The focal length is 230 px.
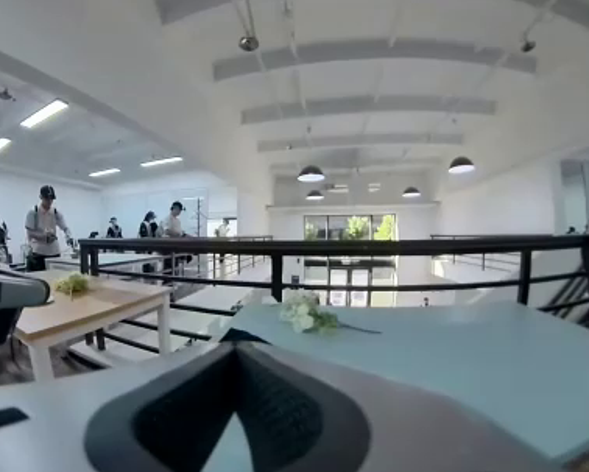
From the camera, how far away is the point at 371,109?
4519 mm

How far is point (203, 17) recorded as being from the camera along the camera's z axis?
2053 mm

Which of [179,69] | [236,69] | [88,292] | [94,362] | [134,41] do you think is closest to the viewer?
[88,292]

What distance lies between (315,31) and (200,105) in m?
2.054

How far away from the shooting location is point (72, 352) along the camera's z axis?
1.271 metres

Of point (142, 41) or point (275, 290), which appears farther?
point (142, 41)

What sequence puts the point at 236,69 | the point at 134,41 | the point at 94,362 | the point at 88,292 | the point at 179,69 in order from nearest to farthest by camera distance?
1. the point at 88,292
2. the point at 94,362
3. the point at 134,41
4. the point at 179,69
5. the point at 236,69

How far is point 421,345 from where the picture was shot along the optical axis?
0.611 meters

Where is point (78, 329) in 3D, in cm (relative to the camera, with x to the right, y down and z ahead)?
(-72.6, 34.5, 57.3)

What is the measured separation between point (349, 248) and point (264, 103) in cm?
435.2

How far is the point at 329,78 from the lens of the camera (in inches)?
148.72

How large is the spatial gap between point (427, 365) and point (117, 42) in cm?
298.7

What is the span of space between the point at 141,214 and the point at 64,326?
5.840 meters

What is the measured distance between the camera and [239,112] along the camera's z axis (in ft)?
15.438

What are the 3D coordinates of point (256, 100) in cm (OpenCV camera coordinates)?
(-67.0, -271.2, 424.4)

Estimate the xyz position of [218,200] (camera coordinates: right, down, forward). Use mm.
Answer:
(-1808, -870, 5428)

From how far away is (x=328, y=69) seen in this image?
137.84 inches

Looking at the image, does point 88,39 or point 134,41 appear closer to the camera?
point 88,39

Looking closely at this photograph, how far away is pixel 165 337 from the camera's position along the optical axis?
1152 mm

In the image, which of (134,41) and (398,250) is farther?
(134,41)

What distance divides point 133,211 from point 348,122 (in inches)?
231.79

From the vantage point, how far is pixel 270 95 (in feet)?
13.543

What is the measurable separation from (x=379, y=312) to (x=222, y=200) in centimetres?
510.5
